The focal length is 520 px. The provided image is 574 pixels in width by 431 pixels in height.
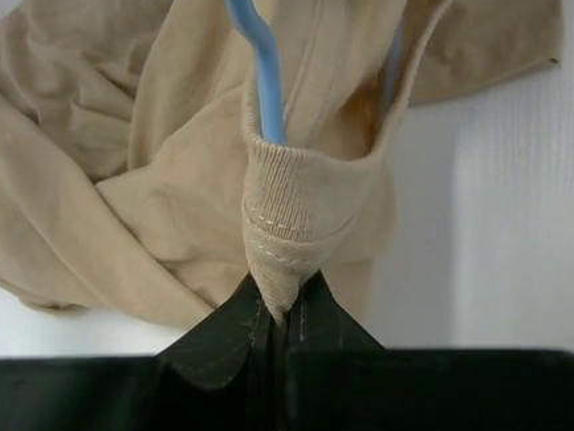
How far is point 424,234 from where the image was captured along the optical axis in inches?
11.65

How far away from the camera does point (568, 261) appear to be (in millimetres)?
272

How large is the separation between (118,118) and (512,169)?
0.246m

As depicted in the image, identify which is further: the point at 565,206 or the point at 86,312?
the point at 86,312

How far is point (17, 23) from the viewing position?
14.83 inches

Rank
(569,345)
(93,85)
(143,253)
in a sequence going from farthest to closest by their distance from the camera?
(93,85) > (143,253) > (569,345)

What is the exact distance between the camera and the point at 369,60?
145 mm

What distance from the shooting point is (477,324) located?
0.286 meters

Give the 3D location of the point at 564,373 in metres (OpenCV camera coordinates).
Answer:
(0.018, 0.010, 0.033)

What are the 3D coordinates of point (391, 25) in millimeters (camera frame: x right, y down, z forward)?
(31, -55, 149)

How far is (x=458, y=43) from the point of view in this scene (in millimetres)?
286

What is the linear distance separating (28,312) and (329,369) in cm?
40.2

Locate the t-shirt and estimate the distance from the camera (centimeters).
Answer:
[72,173], 32.3 centimeters

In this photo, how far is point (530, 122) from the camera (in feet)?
0.913

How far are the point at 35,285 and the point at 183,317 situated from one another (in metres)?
0.103

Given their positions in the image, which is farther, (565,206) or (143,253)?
(143,253)

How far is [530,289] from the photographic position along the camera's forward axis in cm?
27.8

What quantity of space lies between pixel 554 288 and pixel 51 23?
14.44 inches
